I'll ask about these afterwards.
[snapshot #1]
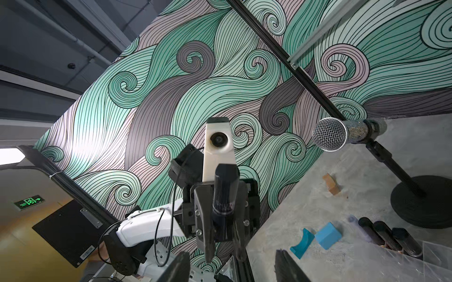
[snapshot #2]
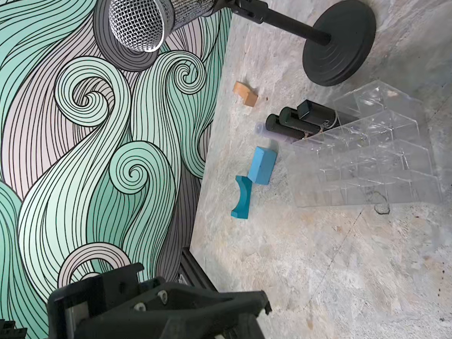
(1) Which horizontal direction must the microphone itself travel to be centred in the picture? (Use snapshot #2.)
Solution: Right
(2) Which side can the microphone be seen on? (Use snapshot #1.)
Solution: Right
